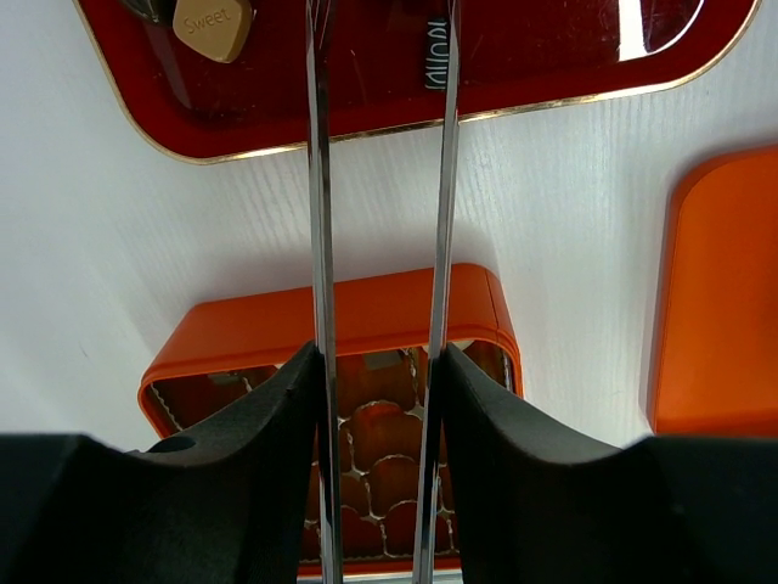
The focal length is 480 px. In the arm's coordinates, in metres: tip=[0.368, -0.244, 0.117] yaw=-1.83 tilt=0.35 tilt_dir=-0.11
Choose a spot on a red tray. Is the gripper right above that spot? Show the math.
Red tray: at (541, 54)
Spot straight below the gripper: (392, 228)
Offset right in the picture ≈ 0.059 m
Offset up in the picture ≈ 0.079 m
Picture right, in the arm's axes = (cos(yaw), sin(yaw)) = (cos(-1.83), sin(-1.83)) = (-0.256, -0.967)
Picture up, in the arm's axes = (-sin(yaw), cos(yaw)) = (0.967, -0.256)
Move = offset right × picture right + offset up × picture up = 0.059 × (-0.256, -0.967) + 0.079 × (0.967, -0.256) = (0.061, -0.077) m
Goal = tip + move = (0.368, -0.244) + (0.061, -0.077) = (0.429, -0.321) m
Distance to move = √(0.061² + (-0.077)²) = 0.098 m
Lined up (within 0.02 m)? 0.098 ≥ 0.02, so no
